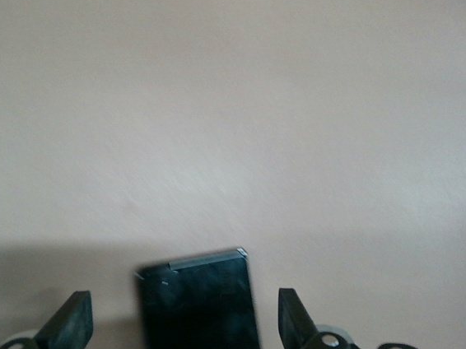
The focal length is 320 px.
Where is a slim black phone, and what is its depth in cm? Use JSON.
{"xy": [196, 299], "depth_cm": 20.3}
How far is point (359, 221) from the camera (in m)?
0.25
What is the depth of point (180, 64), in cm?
22.7
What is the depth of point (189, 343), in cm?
19.7
